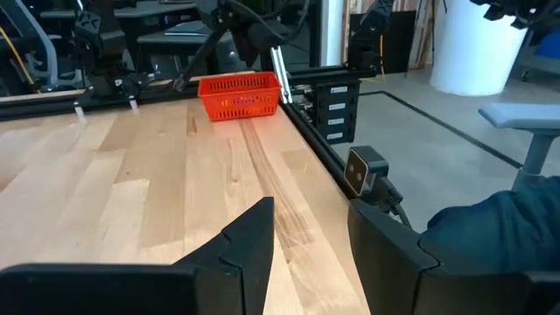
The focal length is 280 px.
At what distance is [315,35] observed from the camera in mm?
2043

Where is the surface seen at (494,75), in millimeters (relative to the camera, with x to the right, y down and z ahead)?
(1762, -700, 2322)

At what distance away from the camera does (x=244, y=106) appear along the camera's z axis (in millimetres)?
528

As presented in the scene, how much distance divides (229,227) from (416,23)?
125.54 inches

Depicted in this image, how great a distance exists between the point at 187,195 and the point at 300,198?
0.457ft

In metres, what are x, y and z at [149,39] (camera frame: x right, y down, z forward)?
(-0.422, -0.382, 0.892)

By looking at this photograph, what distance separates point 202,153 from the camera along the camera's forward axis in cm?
43.5

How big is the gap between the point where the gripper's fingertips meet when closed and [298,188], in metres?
0.25

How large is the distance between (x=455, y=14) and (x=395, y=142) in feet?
4.40

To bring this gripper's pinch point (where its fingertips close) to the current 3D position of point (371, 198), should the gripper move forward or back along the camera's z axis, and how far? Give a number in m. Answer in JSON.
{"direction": "forward", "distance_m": 0.203}

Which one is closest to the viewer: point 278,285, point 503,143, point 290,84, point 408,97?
point 278,285

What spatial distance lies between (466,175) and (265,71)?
131.3cm

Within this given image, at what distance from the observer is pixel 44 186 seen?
367 mm

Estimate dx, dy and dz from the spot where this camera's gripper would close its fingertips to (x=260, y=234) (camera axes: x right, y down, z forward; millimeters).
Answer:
(-16, 1, -34)

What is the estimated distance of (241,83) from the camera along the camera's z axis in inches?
23.17

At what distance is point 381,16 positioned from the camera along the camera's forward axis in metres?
0.63

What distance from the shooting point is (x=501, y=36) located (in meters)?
2.15

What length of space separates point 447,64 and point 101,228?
9.298ft

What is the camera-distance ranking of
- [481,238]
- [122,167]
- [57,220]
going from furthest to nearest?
[481,238] → [122,167] → [57,220]

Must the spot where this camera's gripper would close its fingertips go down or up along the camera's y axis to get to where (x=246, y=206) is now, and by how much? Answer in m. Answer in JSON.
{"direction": "down", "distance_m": 0.035}

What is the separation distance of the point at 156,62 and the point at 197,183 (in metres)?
0.71

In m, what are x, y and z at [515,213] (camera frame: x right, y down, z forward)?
(0.417, 0.094, 0.499)

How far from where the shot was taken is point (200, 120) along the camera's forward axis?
1.774 ft

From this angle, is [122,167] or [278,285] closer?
[278,285]

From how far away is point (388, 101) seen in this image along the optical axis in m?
2.31

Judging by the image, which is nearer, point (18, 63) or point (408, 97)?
point (18, 63)

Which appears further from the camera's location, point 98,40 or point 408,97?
point 408,97
